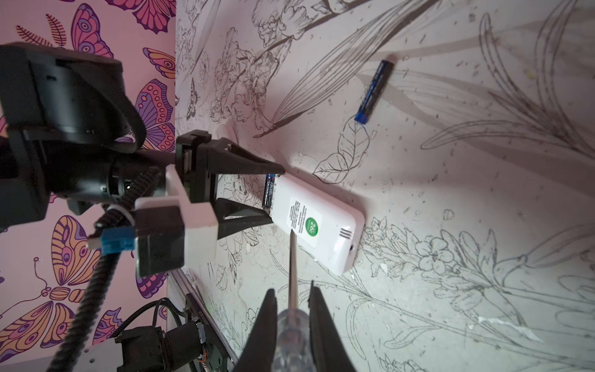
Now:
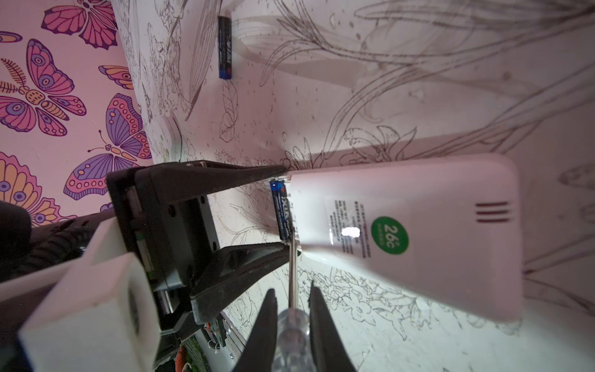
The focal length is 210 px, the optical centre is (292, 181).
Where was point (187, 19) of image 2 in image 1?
[307, 43]
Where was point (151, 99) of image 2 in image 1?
[201, 98]
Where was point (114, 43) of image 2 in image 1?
[165, 29]
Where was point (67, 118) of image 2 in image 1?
hidden
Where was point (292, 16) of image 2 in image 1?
[521, 97]
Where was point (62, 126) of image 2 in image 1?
hidden
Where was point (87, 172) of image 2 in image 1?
hidden
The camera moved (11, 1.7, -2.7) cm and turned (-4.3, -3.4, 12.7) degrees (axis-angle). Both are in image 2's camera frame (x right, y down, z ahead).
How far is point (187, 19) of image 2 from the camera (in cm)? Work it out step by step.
Same point in image 1: (307, 43)
Lens distortion: small, but non-square pixels can throw off triangulation
Depth by eye ≈ 22.7 cm
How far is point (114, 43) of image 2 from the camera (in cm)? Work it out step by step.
Same point in image 1: (165, 29)
Lens distortion: small, but non-square pixels can throw off triangulation
Depth by eye ≈ 60.3 cm
